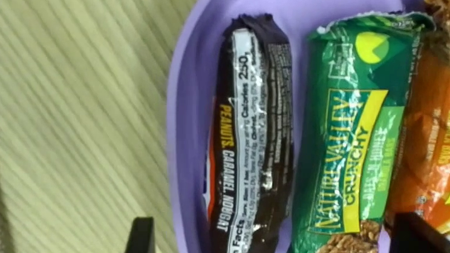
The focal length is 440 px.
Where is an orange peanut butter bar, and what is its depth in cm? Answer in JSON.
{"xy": [446, 115], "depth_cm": 19.2}
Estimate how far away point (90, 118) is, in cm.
19.4
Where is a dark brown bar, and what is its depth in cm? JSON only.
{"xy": [250, 151], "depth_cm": 18.4}
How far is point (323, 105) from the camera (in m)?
0.186
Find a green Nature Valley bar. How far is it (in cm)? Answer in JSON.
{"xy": [346, 157], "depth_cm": 19.1}
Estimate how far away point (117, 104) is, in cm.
19.4
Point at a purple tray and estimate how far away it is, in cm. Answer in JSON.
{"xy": [186, 236], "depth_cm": 19.7}
